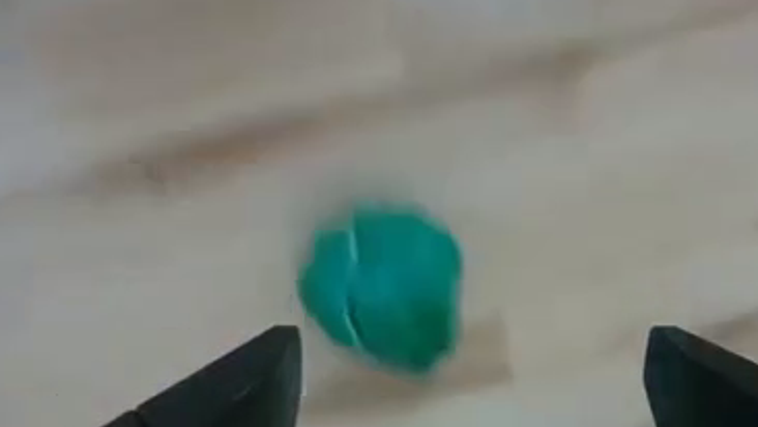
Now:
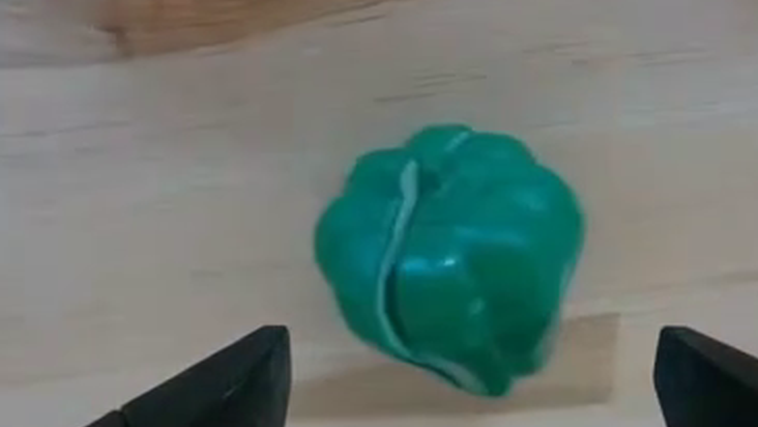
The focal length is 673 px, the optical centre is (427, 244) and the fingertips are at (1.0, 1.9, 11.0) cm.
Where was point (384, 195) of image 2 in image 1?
[338, 258]
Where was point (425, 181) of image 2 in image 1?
[362, 246]
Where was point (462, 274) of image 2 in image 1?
[397, 299]
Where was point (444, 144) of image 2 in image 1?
[367, 220]
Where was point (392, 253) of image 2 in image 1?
[349, 291]
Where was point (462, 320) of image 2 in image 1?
[396, 323]
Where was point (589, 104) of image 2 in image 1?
[452, 182]
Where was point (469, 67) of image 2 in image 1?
[374, 171]
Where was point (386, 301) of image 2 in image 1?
[351, 320]
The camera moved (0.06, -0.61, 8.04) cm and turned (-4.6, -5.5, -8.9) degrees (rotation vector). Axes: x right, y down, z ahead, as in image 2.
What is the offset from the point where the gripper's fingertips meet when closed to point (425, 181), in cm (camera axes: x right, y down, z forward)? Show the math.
In image 1: (362, 246)
Lens distortion: small
Corrected for the turn = (362, 246) rotated by (4.6, 5.5, 8.9) degrees = (431, 187)
Shift in x = 431 - 425 = 6 px, too small to triangulate
Estimated depth ≈ 12.7 cm
Right of the camera = (x - centre x) × depth / focal length = (425 - 427) × 12.7 / 673 = 0.0 cm
Down from the camera = (y - centre y) × depth / focal length = (181 - 244) × 12.7 / 673 = -1.2 cm
From the fingertips = (right, down, depth) - fingertips = (0.0, -1.2, 12.7) - (1.0, 1.9, 11.0) = (-1.0, -3.1, 1.7) cm
Would the fingertips close on that exact spot? no
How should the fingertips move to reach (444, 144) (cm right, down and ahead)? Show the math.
In image 1: (367, 220)
Lens distortion: small
Corrected for the turn = (367, 220) rotated by (4.6, 5.5, 8.9) degrees = (440, 162)
Shift in y = 162 - 144 = 18 px
Pixels from centre = 162 - 244 = -82 px
Depth = (focal length × move down - pixels from centre × move ahead) / shift = (673 × (-0.61) - (-82) × 8.04) / 18 = (-410.53 - (-659.28)) / 18 = 248.75 / 18 = 13.8 cm
Right of the camera = (x - centre x) × depth / focal length = (444 - 427) × 13.8 / 673 = 0.3 cm
Down from the camera = (y - centre y) × depth / focal length = (144 - 244) × 13.8 / 673 = -2.1 cm
From the fingertips = (right, down, depth) - fingertips = (0.3, -2.1, 13.8) - (1.0, 1.9, 11.0) = (-0.7, -4.0, 2.8) cm
Would the fingertips close on that exact spot? no
